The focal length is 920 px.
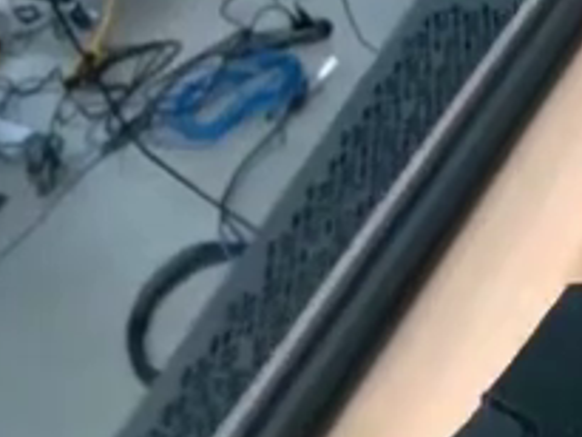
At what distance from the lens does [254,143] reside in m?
1.843

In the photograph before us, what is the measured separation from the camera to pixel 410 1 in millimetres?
1885

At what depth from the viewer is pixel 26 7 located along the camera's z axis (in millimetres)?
2837

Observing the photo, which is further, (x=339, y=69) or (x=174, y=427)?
(x=339, y=69)

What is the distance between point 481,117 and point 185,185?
1.555m

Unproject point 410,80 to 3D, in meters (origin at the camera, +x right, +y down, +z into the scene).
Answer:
(0.095, -0.110, 0.732)

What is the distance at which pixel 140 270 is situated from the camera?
178.3 centimetres

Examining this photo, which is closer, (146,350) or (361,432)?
(361,432)

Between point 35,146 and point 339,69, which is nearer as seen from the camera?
point 339,69

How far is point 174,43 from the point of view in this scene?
2.289 m

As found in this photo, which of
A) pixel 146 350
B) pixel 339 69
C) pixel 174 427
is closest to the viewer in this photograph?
pixel 174 427

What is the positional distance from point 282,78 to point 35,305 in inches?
24.82

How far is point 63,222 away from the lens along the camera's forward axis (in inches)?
80.07

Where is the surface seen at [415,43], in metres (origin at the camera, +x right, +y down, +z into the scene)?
(0.103, -0.145, 0.760)

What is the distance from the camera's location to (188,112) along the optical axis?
203.3 centimetres

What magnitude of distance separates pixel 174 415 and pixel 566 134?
0.374 meters

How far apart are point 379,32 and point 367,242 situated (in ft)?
5.188

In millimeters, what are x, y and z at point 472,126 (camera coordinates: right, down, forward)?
(69, -35, 347)

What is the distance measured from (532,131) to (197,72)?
1.828m

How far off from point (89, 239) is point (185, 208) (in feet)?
0.732

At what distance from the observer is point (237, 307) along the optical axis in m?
0.666

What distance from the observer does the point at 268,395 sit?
31.1 cm

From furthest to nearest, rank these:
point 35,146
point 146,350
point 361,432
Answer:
point 35,146, point 146,350, point 361,432
